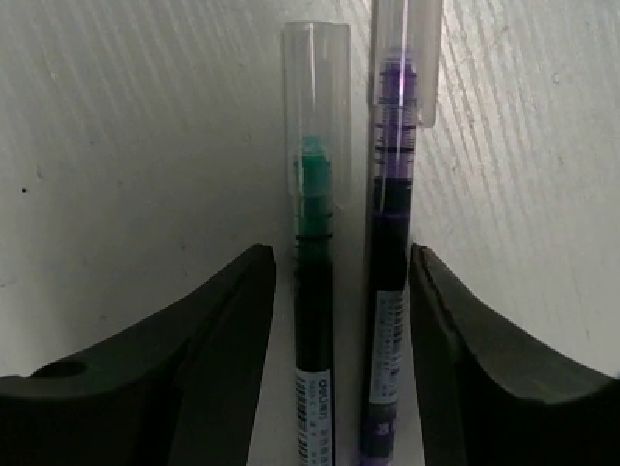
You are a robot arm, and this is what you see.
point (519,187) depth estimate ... 14.9 cm.
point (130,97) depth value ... 14.5 cm.
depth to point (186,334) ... 9.3 cm.
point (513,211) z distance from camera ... 15.0 cm.
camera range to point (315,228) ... 14.7 cm.
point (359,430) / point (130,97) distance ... 10.2 cm.
